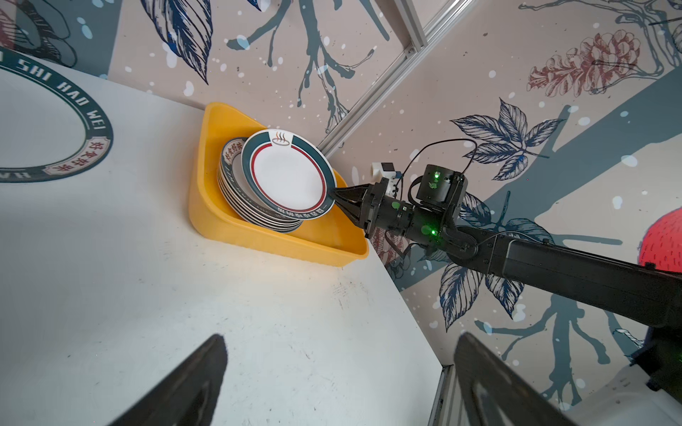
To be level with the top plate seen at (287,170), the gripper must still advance 347 millimeters.
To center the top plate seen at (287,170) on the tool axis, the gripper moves 87 millimeters left and 48 millimeters down.
